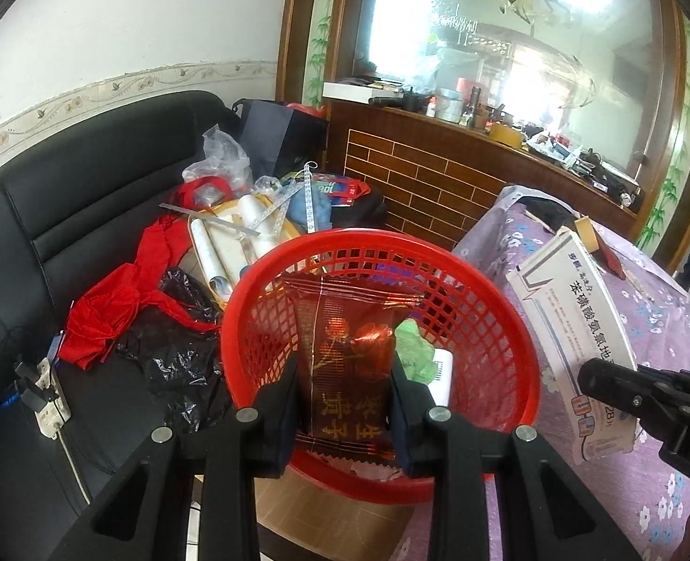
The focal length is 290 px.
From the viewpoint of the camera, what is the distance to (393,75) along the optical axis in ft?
3.079

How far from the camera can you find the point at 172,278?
1.940 ft

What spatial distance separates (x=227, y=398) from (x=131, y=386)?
0.206 metres

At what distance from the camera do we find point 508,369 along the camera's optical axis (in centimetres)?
17.6

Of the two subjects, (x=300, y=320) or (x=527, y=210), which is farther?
(x=527, y=210)

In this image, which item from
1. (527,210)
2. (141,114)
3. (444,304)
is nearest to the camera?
(444,304)

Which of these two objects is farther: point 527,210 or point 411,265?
point 527,210

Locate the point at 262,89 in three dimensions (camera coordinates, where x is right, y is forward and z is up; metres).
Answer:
(-0.418, 1.196, 0.974)

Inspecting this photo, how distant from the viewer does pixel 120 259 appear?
628 mm

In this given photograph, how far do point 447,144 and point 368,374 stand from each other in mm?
891

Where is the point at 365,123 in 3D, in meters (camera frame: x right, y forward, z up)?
(0.073, 0.916, 0.558)

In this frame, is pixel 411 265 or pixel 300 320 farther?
pixel 411 265

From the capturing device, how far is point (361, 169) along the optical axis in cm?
102.4

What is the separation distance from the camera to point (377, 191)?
947mm

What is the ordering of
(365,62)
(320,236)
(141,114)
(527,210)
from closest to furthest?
1. (320,236)
2. (527,210)
3. (141,114)
4. (365,62)

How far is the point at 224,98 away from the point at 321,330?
4.504 feet

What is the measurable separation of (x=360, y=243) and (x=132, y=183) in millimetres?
782

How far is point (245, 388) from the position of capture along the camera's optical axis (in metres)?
0.120

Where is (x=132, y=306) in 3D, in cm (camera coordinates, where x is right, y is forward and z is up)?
(-51.2, 55.6, -6.2)

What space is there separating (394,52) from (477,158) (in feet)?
1.968

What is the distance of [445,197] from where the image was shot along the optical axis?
0.881m

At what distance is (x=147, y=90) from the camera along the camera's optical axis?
701 millimetres

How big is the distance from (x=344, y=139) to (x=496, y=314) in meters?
0.986
